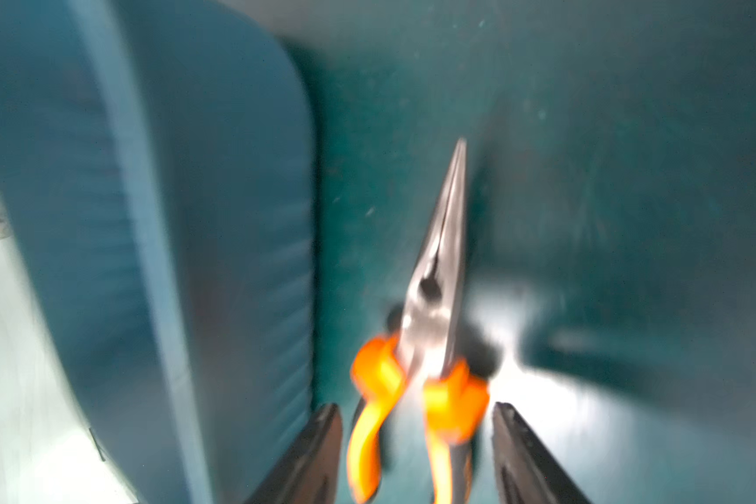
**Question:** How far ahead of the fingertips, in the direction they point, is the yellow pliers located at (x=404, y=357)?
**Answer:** Approx. 1.8 cm.

